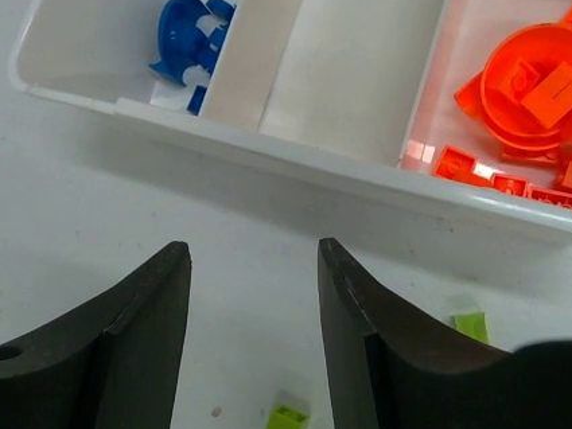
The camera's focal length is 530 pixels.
* **viewer distance to the point at x=260, y=93 (inches):** 11
* **distance from camera to the point at x=338, y=338 (inches):** 4
* **range to the point at x=273, y=46 (inches):** 11
* **measured depth of the point at x=174, y=369 (inches):** 5
* **the point at x=329, y=117 distance from lens (inches):** 11
* **camera-to-point at x=351, y=198 distance (inches):** 11
* **distance from camera to the point at x=392, y=90 (inches):** 11
